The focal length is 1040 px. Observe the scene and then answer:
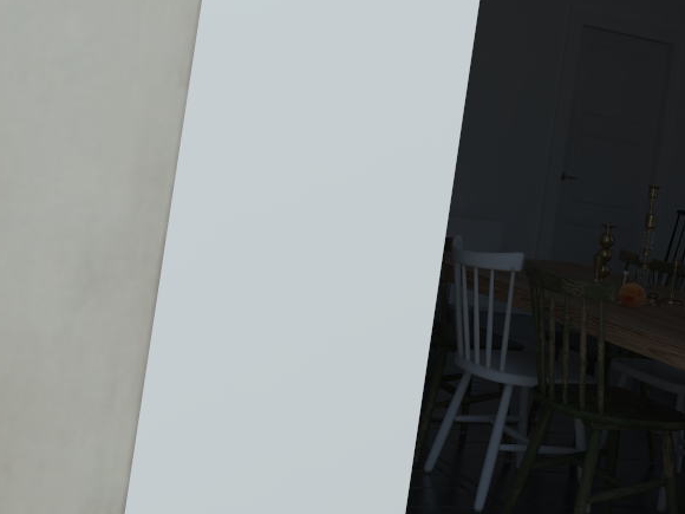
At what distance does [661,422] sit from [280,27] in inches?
90.8

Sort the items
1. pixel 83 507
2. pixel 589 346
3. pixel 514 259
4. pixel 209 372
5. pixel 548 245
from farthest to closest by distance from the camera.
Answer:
1. pixel 548 245
2. pixel 589 346
3. pixel 514 259
4. pixel 209 372
5. pixel 83 507

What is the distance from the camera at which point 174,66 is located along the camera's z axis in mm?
960

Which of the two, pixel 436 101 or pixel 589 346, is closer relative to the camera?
pixel 436 101

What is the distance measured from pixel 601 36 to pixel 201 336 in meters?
7.69

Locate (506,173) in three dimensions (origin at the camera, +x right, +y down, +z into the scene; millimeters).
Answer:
(1271, -648, 8015)

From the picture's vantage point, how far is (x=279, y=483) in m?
1.16

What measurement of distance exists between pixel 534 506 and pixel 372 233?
8.63 ft

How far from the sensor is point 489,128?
25.9 ft

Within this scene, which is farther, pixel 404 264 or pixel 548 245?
pixel 548 245

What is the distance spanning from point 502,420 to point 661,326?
696mm

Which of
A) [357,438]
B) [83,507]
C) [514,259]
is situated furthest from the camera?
[514,259]

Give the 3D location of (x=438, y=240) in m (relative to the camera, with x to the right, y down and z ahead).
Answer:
(0.11, -0.02, 1.18)

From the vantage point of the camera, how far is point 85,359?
97 cm

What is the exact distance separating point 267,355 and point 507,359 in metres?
2.65

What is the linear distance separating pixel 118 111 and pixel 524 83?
7.30 meters

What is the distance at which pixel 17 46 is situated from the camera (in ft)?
2.99

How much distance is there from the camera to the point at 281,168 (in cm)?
111

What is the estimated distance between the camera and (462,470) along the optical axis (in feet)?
12.6

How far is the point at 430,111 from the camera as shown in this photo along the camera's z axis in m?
1.16

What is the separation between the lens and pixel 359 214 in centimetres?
115

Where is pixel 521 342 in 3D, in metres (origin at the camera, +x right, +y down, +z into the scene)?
(1.18, 0.56, 6.91)
